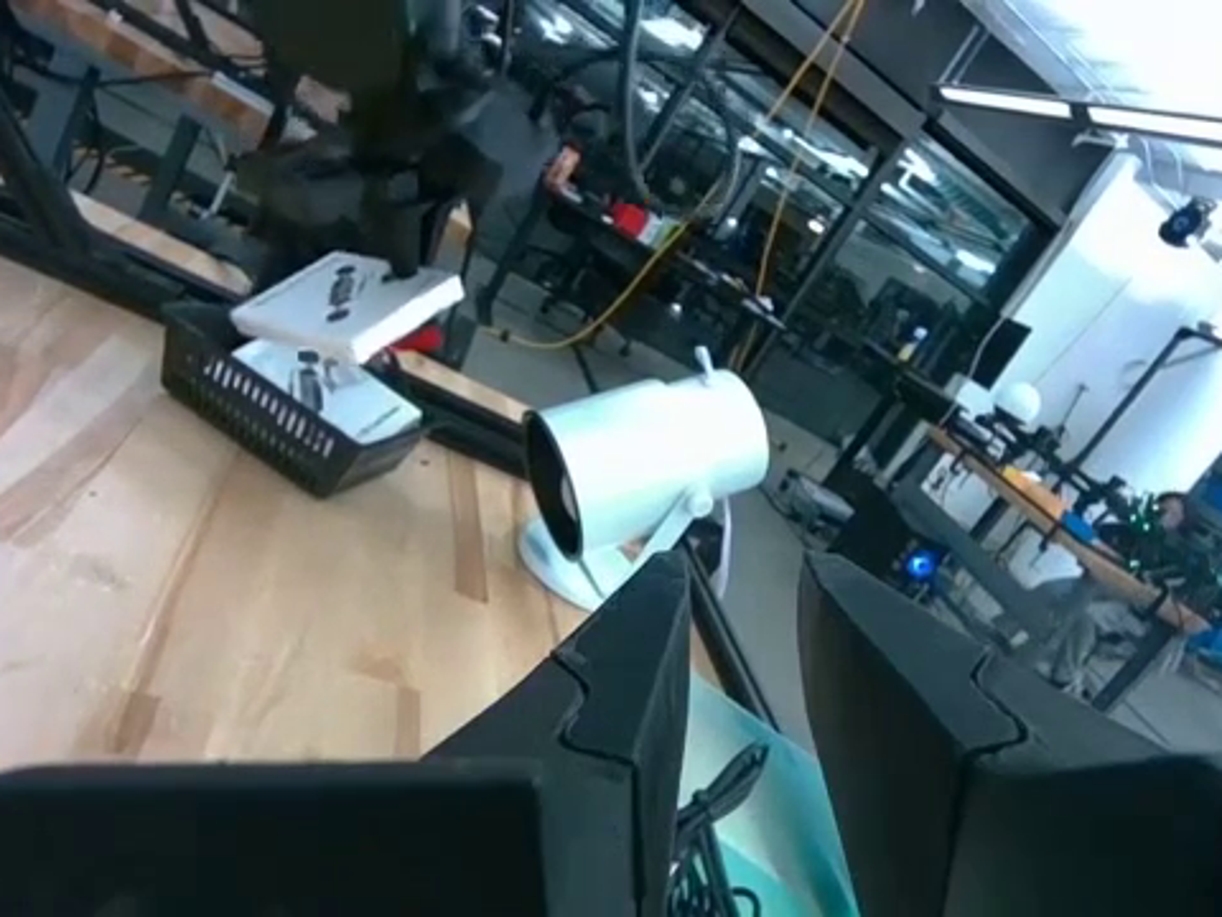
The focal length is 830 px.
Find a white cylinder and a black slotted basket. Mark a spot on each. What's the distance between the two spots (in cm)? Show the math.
White cylinder: pixel (653, 441), depth ≈ 54.9 cm
Black slotted basket: pixel (207, 378), depth ≈ 49.7 cm
Gap in the image plane ≈ 27.0 cm
Depth gap = 54.9 - 49.7 = 5.2 cm
Straight-line distance = √(gap in the image plane² + depth gap²) = √(27.0² + 5.2²) = 27.5 cm
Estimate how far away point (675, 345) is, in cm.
427.9
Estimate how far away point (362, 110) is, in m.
0.406
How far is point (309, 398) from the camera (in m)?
0.508
